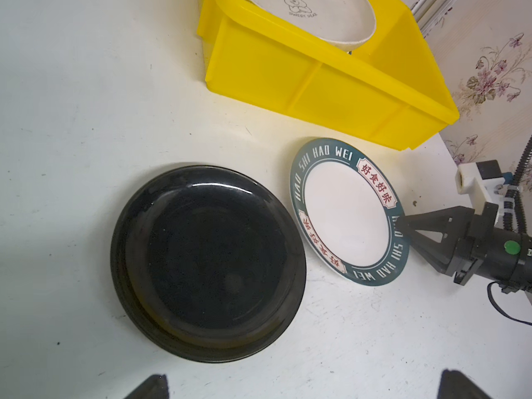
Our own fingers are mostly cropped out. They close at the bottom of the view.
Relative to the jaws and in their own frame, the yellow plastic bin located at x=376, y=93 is 9 cm right, 7 cm up and 31 cm forward.
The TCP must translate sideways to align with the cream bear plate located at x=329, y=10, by 4 cm right.
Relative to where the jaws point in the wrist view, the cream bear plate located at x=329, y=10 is 16 cm up.
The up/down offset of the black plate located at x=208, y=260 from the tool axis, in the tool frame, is 3 cm down.
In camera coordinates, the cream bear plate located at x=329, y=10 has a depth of 37 cm.
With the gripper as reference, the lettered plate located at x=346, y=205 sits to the right.
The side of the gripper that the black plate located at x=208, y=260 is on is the left.
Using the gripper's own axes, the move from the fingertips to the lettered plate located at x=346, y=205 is 5 cm right, 4 cm down and 26 cm forward.
